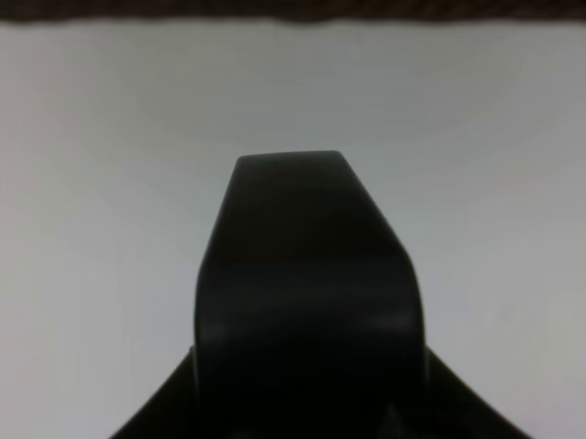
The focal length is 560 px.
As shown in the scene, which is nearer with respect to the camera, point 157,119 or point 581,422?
point 157,119

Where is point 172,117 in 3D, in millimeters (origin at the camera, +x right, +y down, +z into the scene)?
(-58, -48, 274)

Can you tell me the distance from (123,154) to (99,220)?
3.6 centimetres

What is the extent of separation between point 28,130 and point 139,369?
0.133m

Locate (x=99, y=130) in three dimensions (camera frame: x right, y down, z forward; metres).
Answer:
(-0.094, -0.042, 0.274)

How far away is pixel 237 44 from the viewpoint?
0.268m

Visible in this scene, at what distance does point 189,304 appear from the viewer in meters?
0.288

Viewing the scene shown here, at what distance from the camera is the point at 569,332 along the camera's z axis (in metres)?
0.294

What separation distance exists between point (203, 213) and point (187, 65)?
73mm

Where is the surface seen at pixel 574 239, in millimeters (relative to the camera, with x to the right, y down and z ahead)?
(144, 12, 287)

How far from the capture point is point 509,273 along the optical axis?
0.289 m

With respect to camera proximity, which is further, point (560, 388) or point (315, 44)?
point (560, 388)

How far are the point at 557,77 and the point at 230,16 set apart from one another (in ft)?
0.528

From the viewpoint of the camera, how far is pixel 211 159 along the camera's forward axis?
10.92 inches

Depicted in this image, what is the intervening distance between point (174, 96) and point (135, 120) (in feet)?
0.073

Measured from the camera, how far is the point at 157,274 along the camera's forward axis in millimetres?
286

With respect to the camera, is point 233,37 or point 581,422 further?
point 581,422

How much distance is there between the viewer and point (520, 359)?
0.972 feet

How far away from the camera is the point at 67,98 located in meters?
0.272

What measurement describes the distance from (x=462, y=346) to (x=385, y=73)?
0.480 feet

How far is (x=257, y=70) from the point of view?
0.271m
